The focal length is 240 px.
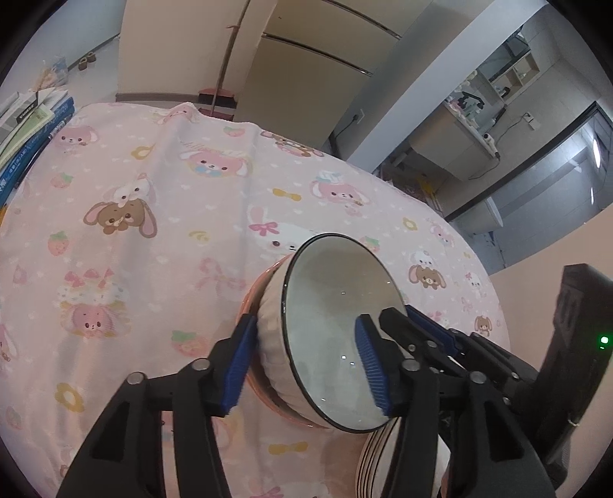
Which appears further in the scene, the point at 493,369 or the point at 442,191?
the point at 442,191

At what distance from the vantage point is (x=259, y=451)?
5.72 inches

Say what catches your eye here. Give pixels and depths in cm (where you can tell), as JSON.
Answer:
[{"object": "tabletop", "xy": [160, 238], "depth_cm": 18.5}, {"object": "pink bowl", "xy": [250, 303]}, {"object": "white bowl", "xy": [337, 330], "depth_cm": 15.9}]

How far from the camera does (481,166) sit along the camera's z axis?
1421 mm

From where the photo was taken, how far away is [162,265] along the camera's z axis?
0.583 feet

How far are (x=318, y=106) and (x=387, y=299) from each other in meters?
1.11

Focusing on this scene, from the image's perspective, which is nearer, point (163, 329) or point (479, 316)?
point (163, 329)

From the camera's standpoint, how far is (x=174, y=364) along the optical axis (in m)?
0.15

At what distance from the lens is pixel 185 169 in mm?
224

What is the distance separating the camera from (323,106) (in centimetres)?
97.2

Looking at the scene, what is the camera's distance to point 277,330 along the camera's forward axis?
0.10 m

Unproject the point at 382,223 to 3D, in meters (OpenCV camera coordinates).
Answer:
(0.111, -0.051, 0.326)

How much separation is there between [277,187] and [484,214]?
8.289 ft

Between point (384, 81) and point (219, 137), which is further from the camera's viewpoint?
point (384, 81)

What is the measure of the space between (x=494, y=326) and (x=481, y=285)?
0.338ft

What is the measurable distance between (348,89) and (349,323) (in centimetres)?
110.9

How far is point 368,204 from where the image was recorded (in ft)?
1.08

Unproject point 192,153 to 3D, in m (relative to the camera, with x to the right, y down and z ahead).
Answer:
(-0.134, -0.125, 0.236)
